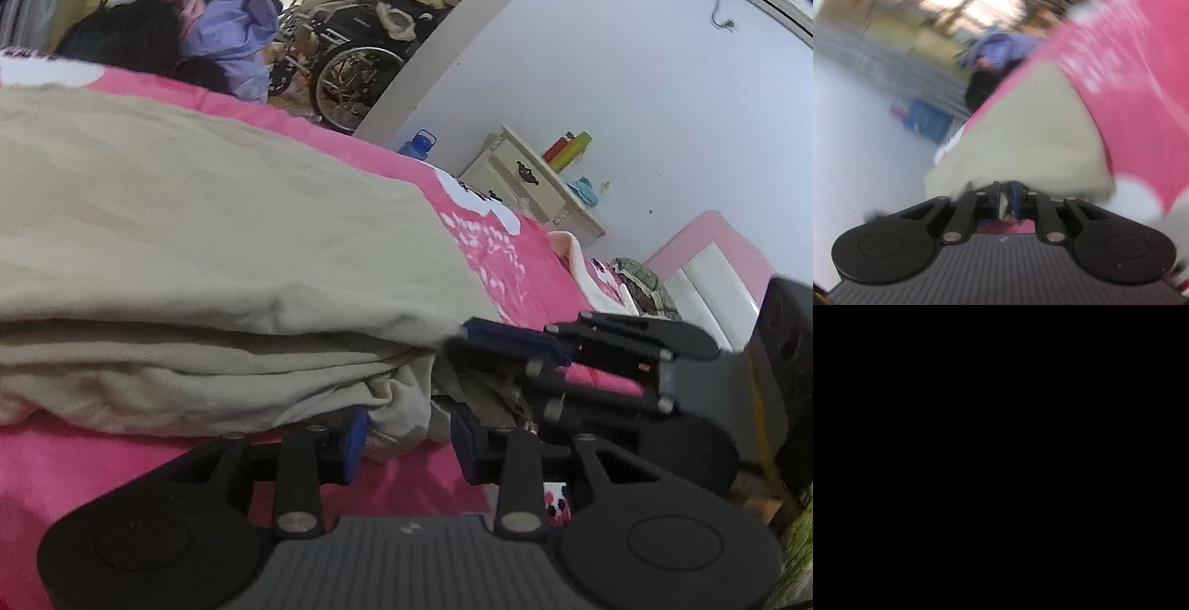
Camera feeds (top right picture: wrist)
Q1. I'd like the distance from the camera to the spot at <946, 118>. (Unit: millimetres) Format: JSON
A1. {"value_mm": 1437}

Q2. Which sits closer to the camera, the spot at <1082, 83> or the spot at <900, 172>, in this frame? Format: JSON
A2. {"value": "spot at <1082, 83>"}

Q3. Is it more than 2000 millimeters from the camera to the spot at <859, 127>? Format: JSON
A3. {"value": false}

